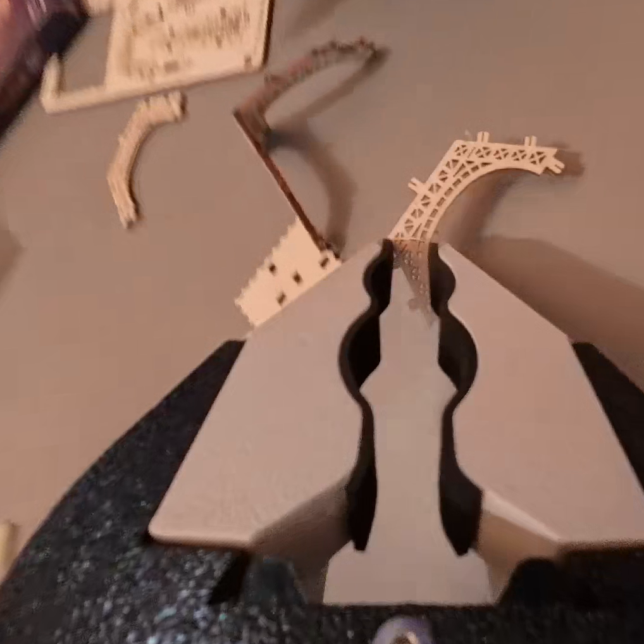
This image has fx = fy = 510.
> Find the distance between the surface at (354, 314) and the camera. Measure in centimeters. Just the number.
10.4
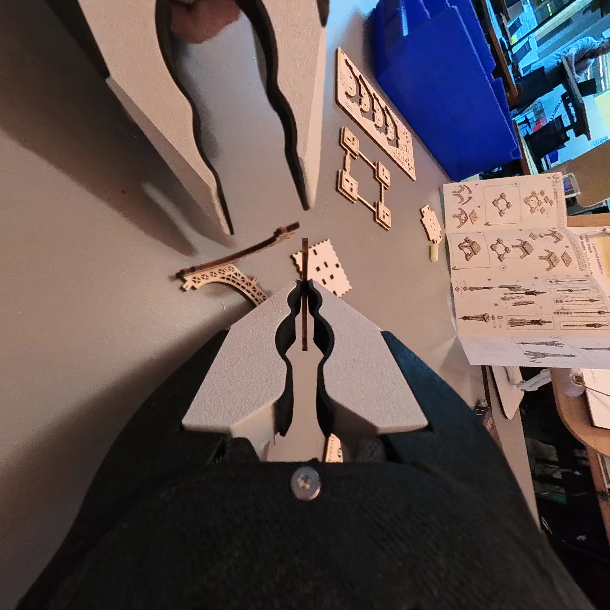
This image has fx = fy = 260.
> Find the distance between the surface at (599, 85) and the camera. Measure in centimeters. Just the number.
394.8
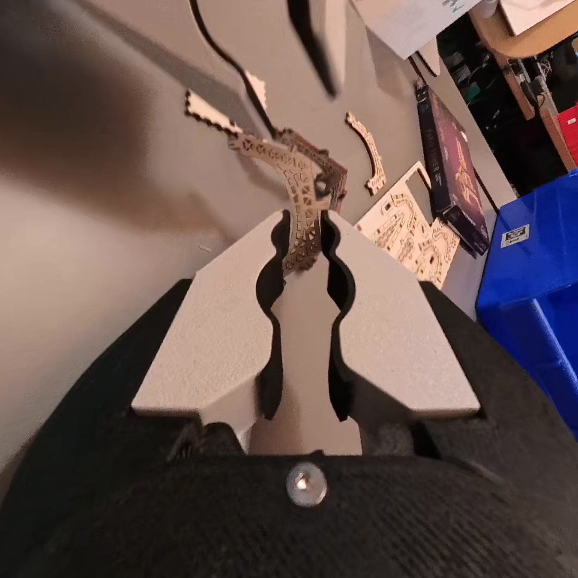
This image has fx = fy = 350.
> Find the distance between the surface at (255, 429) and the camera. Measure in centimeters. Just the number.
14.2
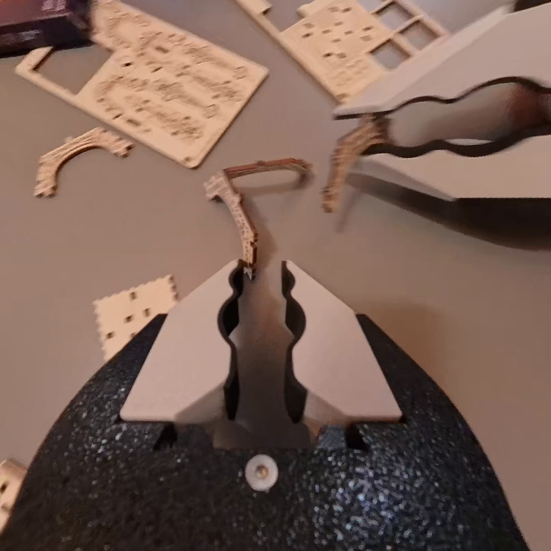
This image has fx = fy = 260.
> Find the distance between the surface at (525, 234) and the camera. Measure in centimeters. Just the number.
16.4
